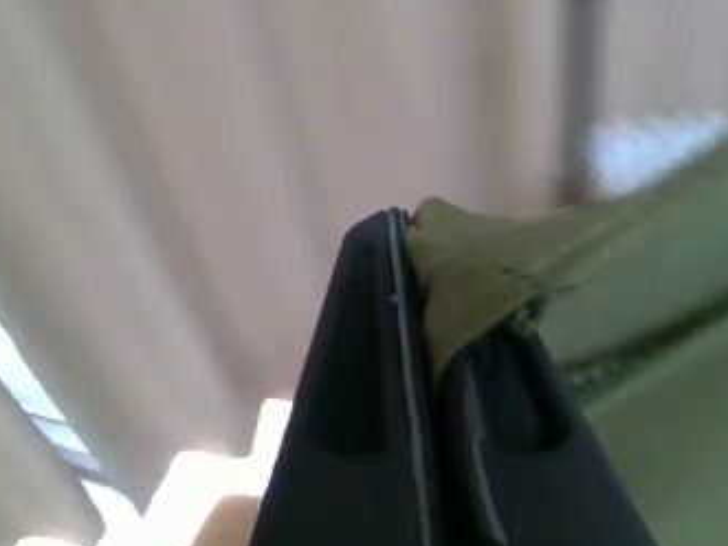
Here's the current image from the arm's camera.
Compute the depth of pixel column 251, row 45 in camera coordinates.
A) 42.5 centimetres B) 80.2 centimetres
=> B
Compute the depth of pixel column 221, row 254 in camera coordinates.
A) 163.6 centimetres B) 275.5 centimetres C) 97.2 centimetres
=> C
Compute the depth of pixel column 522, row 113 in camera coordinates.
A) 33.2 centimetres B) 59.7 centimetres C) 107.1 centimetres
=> C
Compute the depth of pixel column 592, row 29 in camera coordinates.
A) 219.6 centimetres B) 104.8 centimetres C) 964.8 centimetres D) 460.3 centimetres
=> B
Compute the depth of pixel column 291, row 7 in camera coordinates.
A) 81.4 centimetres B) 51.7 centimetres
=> A
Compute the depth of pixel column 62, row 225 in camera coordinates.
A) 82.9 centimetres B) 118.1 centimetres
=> A
